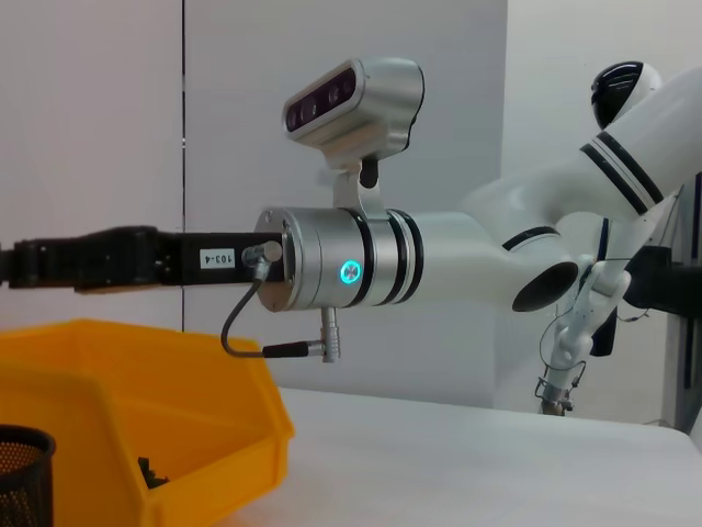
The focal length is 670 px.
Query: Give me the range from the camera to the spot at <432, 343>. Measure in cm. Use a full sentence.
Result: Along the camera's viewing axis, the spot at <432, 343> is 78.9 cm out.
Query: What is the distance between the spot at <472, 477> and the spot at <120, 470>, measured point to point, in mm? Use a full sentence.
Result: The distance from the spot at <472, 477> to the spot at <120, 470> is 303 mm.
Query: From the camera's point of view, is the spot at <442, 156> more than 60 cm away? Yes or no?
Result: Yes.
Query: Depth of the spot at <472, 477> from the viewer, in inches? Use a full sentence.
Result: The camera is separated from the spot at <472, 477> by 21.7 in.
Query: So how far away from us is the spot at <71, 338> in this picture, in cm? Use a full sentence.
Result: From the lens, the spot at <71, 338> is about 54.8 cm away.
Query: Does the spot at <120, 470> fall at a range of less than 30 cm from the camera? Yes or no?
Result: No.
